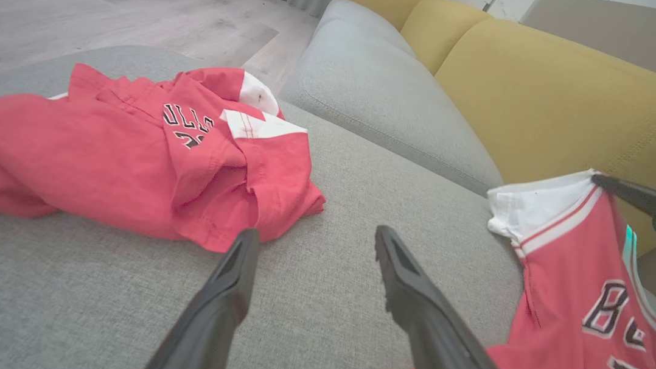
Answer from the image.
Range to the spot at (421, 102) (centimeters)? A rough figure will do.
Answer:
Around 77 cm
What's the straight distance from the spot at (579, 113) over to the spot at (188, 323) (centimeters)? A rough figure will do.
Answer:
Around 87 cm
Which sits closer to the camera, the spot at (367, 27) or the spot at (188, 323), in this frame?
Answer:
The spot at (188, 323)
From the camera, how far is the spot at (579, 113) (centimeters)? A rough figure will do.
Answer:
Around 68 cm
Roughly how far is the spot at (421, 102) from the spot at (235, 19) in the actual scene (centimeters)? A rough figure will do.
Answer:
Around 172 cm
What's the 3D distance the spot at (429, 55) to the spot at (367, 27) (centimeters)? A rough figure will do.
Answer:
Around 37 cm
